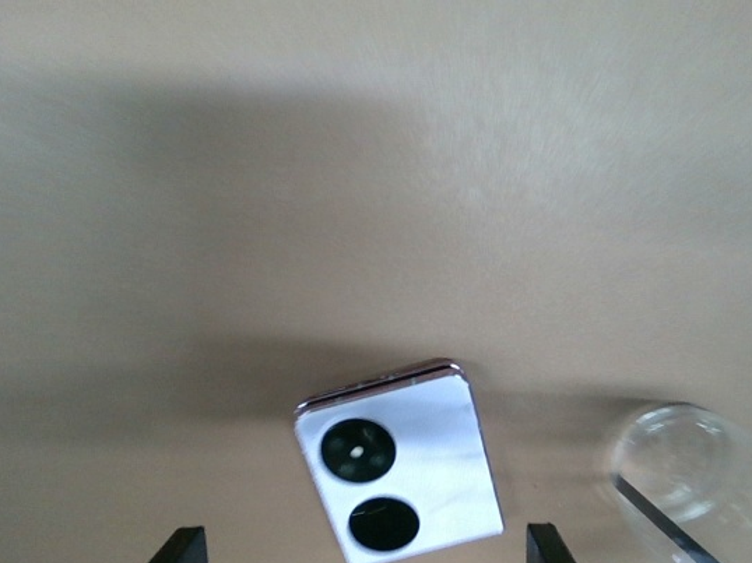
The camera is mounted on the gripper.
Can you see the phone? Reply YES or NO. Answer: YES
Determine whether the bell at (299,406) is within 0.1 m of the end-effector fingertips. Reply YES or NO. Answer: I can't find the bell in this picture.
